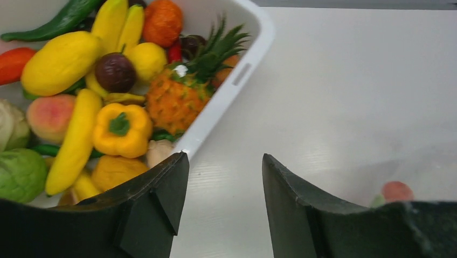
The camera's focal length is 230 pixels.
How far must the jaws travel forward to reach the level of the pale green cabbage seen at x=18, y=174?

0.049 m

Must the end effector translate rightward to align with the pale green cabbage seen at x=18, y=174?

no

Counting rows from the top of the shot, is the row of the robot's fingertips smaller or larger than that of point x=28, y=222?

smaller

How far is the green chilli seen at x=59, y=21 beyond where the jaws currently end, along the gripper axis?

0.265 m

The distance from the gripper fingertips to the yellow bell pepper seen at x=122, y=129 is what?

0.208 m

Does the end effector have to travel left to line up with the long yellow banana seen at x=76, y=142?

yes

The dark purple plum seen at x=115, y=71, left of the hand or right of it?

left

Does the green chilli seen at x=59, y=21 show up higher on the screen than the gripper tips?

yes

